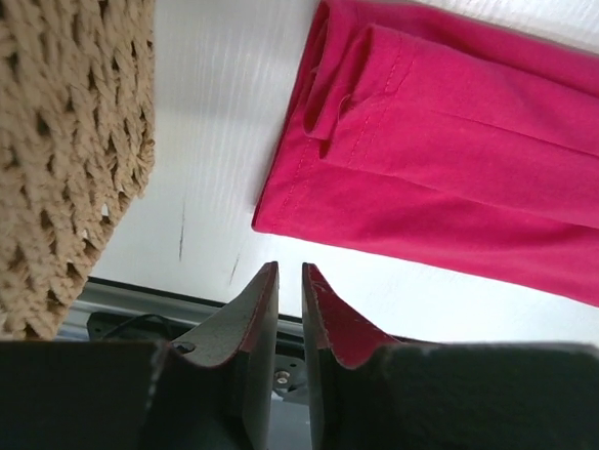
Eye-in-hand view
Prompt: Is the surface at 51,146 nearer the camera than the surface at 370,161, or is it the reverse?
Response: the surface at 51,146

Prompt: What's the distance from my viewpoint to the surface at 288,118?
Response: roughly 8.1 inches

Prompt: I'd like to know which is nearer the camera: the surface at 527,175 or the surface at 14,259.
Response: the surface at 14,259

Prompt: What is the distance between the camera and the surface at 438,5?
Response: roughly 6.6 inches

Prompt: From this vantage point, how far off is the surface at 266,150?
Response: roughly 8.8 inches

